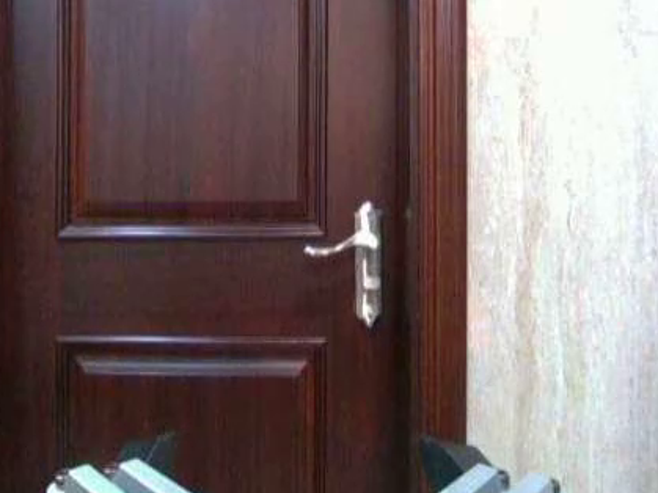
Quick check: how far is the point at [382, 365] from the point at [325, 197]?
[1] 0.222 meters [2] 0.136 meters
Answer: 1
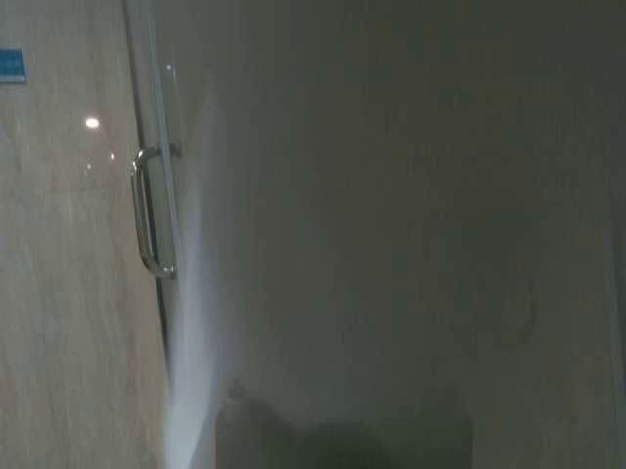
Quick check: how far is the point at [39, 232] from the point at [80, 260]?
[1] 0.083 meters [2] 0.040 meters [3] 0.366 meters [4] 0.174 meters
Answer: 1
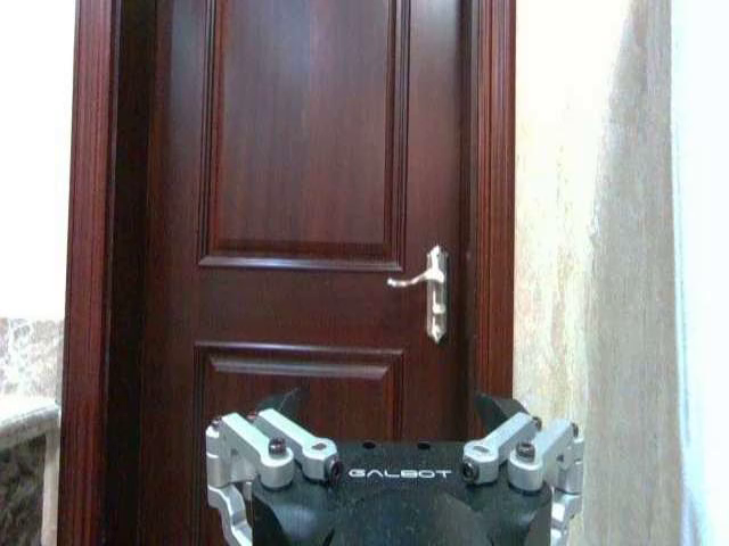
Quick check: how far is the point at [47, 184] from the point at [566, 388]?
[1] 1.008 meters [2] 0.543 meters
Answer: 1
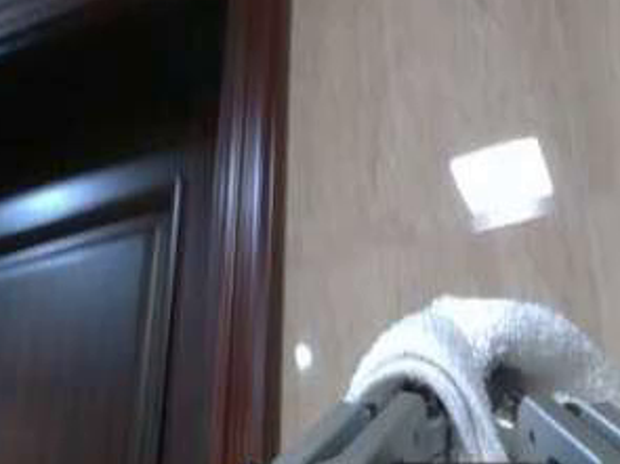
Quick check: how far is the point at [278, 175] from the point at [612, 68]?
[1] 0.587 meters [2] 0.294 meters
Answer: 2
